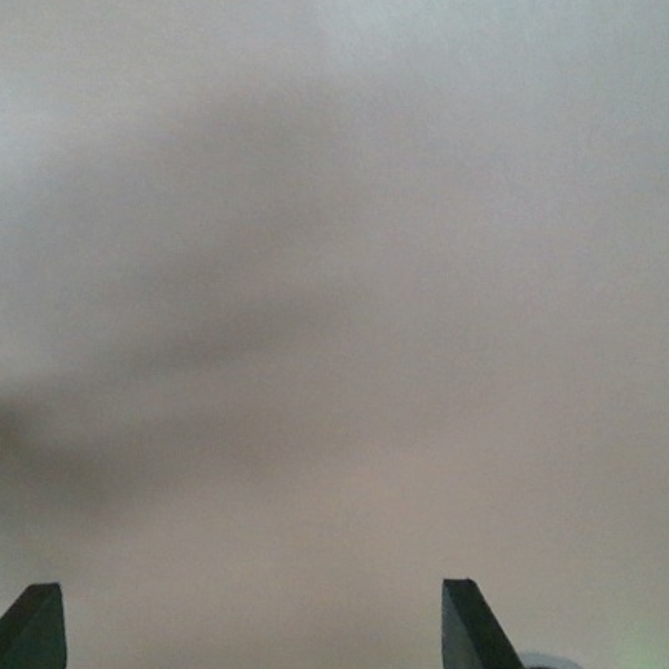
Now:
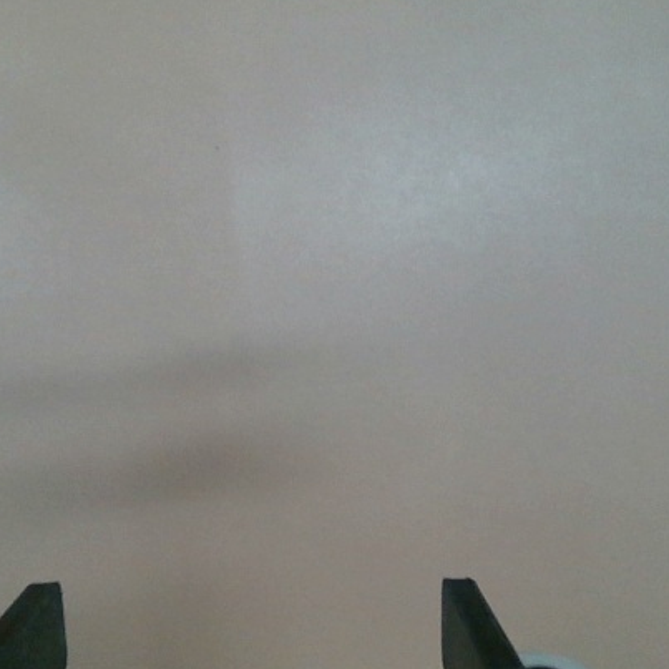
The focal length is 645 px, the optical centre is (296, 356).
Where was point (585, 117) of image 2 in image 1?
out of view
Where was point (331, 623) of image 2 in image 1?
[502, 563]
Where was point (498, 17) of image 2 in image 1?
out of view
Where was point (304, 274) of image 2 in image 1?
[444, 158]
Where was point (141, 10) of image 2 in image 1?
out of view
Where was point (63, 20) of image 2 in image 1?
out of view
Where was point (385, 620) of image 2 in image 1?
[568, 555]
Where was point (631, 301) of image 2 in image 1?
out of view
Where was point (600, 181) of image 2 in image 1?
out of view
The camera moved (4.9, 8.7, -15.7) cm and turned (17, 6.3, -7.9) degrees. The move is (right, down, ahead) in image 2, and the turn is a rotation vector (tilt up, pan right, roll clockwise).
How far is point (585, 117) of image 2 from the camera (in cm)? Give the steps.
Match in image 1: out of view, so can't triangulate
Depth by eye ≈ 56.5 cm
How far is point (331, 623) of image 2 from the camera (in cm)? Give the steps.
Match in image 1: (502, 563)
Lens distortion: small
Without the rotation = (502, 563) rotated by (-17, -6.3, 7.9) degrees = (404, 820)
Disparity in y = 820 - 623 = 197 px
Pixels from centre = 820 - 356 = 464 px
Depth = (focal length * move down - pixels from centre * move ahead) / disparity = (645 * 8.7 - 464 * (-15.7)) / 197 = (5611.5 - (-7284.8)) / 197 = 12896.3 / 197 = 65.5 cm
